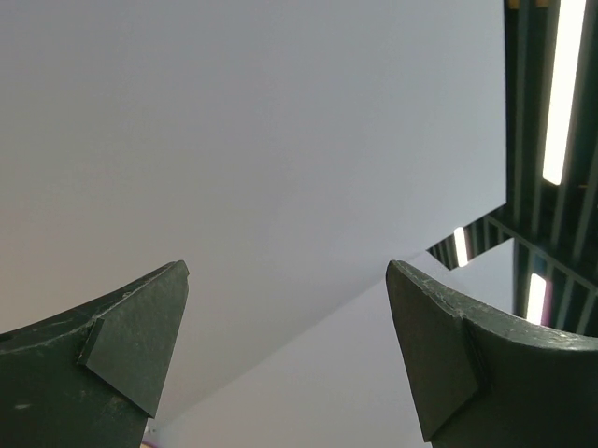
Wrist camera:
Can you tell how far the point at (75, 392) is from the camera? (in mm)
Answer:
77 mm
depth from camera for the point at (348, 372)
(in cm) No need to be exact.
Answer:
92 cm
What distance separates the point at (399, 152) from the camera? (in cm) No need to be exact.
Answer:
80 cm
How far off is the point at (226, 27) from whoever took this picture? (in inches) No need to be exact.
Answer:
21 in
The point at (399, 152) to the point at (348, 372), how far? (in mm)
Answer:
552 mm
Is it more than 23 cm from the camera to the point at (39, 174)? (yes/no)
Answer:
yes
